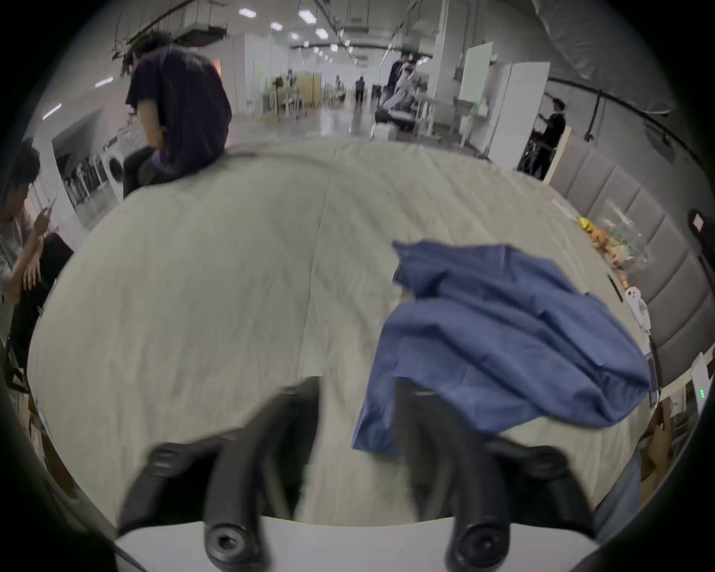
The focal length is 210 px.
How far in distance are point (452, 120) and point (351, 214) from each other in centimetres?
533.8

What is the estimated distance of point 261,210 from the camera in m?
0.33

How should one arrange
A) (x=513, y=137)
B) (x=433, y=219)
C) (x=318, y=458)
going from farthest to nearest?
(x=513, y=137) → (x=433, y=219) → (x=318, y=458)

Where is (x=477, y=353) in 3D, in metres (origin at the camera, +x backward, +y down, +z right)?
(-0.164, 0.060, 0.106)

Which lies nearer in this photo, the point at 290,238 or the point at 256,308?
the point at 256,308

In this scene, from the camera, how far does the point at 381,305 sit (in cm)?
22.5

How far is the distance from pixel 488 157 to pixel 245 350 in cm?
374.5

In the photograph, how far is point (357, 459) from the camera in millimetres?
133

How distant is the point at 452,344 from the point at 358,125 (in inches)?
165.57

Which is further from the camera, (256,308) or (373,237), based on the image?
(373,237)

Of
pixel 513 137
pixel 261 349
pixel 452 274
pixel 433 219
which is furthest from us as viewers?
pixel 513 137

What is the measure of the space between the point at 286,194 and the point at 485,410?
431mm

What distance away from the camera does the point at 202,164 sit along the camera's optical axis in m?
0.50

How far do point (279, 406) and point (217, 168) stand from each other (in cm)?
70.6

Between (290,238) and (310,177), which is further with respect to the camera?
(310,177)

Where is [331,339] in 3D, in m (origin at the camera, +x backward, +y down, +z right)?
(-0.197, 0.050, -0.025)

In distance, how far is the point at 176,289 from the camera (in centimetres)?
21.6

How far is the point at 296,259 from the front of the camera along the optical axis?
0.848ft

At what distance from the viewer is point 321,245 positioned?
0.911 ft

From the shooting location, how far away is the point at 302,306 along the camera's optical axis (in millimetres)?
217

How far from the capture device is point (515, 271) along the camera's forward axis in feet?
0.79

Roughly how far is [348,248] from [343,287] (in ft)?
0.21

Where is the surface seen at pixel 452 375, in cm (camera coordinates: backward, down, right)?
(-16.3, 7.8, 8.3)
